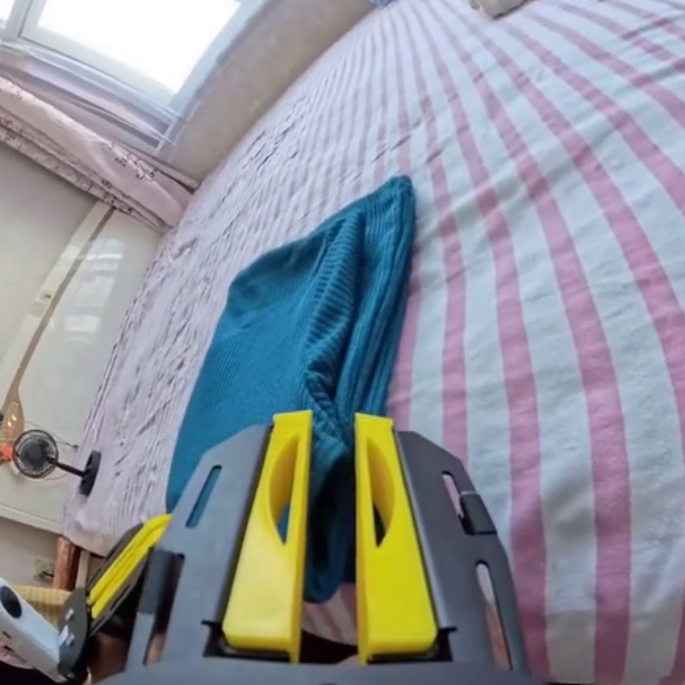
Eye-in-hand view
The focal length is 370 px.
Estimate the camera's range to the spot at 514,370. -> 19.7 cm
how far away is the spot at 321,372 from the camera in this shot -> 26.8 cm
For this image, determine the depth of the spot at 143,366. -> 122.9 cm
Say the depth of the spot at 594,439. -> 14.4 cm
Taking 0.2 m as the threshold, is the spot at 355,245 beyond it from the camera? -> yes
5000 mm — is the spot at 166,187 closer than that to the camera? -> yes
